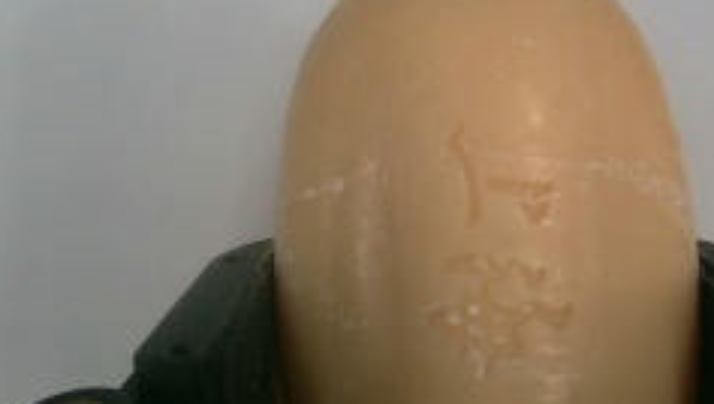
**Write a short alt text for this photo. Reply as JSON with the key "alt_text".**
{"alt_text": "Close-up of a smooth, rounded tan object with engraved marks, between dark gripper parts on a pale background"}

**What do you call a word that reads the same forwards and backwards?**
A word that reads the same forwards and backwards is called a palindrome.

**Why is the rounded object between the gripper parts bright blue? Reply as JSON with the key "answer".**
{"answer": "It isn't blue; the rounded object is a tan or beige colour."}

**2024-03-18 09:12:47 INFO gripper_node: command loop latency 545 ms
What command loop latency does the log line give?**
The log line gives a command loop latency of 545 ms.

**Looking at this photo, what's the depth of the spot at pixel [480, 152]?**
approx. 0.077 m

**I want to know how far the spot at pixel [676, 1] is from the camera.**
approx. 0.182 m

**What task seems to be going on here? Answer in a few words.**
Gripping a rounded tan object

